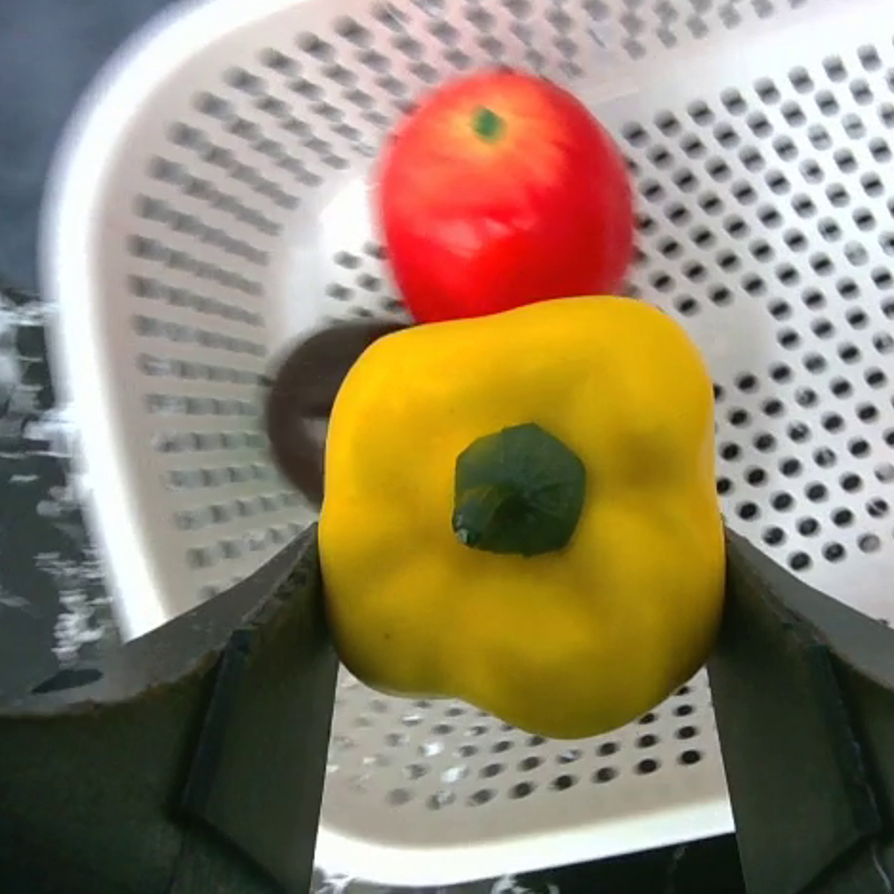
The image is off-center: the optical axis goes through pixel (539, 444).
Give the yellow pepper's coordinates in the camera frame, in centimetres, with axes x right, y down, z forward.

(-0.2, 0.7, 10.4)

